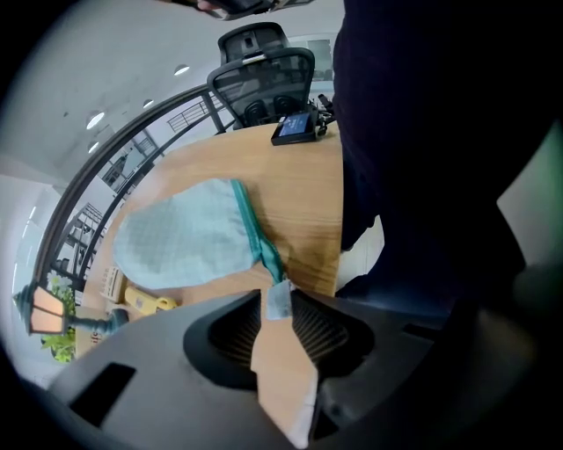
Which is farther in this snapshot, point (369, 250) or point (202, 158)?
point (369, 250)

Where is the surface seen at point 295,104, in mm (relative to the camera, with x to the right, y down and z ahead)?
(87, -689, 594)

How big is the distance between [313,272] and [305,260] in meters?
0.01

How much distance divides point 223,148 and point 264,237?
1.090 feet

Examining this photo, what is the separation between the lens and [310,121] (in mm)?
247

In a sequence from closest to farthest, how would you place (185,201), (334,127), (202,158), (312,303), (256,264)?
(312,303) → (256,264) → (185,201) → (334,127) → (202,158)

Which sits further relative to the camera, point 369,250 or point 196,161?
point 369,250

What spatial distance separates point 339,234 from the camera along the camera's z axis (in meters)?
0.13

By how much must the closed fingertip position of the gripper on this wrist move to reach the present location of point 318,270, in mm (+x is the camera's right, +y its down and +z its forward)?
(29, -11, 8)

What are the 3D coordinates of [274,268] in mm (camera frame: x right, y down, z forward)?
(-5, 40, 118)

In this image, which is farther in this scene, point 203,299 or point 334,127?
point 334,127

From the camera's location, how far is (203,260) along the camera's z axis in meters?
0.13

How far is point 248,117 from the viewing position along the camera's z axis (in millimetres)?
643

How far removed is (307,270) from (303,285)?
1.5cm

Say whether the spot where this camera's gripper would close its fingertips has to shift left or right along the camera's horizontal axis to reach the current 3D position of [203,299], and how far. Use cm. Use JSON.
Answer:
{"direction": "left", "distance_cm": 9.1}

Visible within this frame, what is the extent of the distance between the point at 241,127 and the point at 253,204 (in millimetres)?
799

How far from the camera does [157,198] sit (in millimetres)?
276

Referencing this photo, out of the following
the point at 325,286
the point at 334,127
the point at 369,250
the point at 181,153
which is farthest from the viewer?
the point at 369,250

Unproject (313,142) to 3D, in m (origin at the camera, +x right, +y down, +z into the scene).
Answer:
(0.069, -0.169, 0.241)

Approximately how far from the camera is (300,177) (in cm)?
19.0

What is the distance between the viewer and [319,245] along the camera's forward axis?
0.13m

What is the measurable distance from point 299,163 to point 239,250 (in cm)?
16.9

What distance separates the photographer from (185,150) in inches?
17.26

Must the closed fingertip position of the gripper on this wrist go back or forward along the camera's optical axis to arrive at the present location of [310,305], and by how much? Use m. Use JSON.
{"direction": "back", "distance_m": 0.034}

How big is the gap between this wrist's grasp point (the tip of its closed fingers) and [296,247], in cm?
4.0

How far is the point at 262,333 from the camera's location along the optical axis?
0.330 ft

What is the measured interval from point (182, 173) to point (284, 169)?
0.994ft
